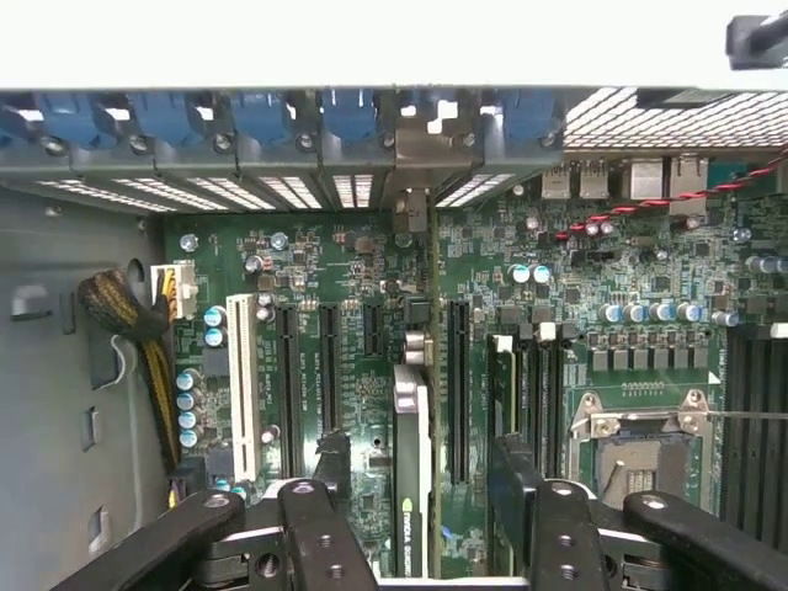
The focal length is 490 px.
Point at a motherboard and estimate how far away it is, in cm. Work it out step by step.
Pixel: (564, 323)
Edges: (177, 402), (725, 361)
Span in the image = √((725 − 177)² + (402 − 361)²) = 550 px
True span ≈ 27.2 cm
Depth = focal length × true span ÷ span in the image = 490 × 27.2 ÷ 550 = 24.2 cm
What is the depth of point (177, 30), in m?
0.078
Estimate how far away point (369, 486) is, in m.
0.241
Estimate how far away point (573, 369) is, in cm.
24.2
